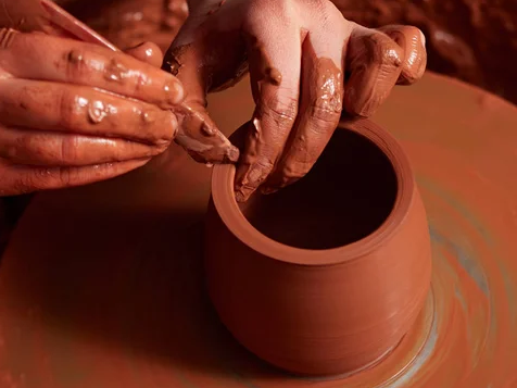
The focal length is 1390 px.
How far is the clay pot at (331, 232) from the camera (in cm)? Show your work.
Edges: (344, 120), (343, 374)
Real size ≈ 11.4 cm
Size in the image = √((344 − 343)² + (374 − 120)²) = 254 px
Distance from the camera = focal length × real size ÷ size in the image = 1390 × 11.4 ÷ 254 = 62.4 cm
